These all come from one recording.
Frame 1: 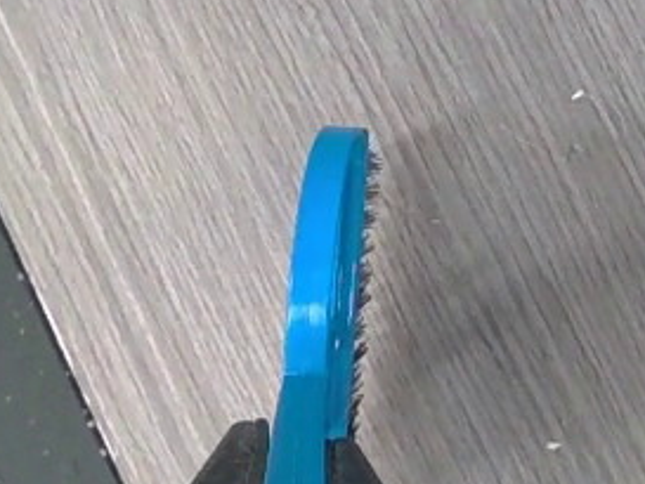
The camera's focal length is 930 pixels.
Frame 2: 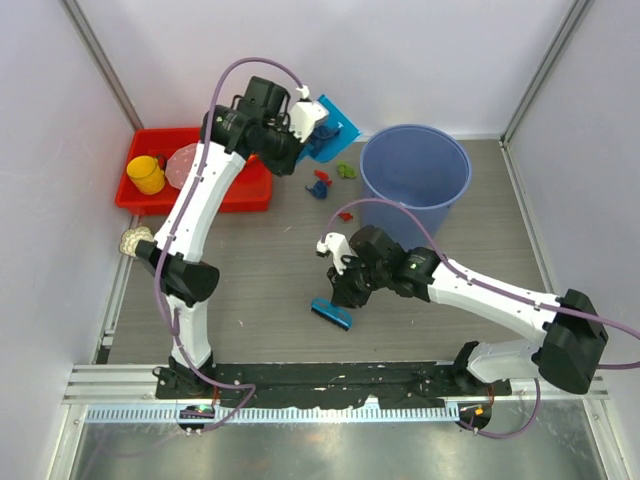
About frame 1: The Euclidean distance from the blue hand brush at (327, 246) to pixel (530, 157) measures 11 centimeters.
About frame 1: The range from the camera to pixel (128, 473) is 28 centimeters.
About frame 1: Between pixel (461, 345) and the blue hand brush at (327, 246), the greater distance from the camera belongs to pixel (461, 345).
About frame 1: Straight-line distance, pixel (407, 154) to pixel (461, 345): 6 centimeters.
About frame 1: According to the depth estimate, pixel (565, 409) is 25 centimeters from the camera.
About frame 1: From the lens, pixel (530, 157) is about 25 centimeters away.
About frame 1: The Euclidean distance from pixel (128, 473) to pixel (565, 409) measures 13 centimeters.
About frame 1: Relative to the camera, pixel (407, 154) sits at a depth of 26 centimeters.
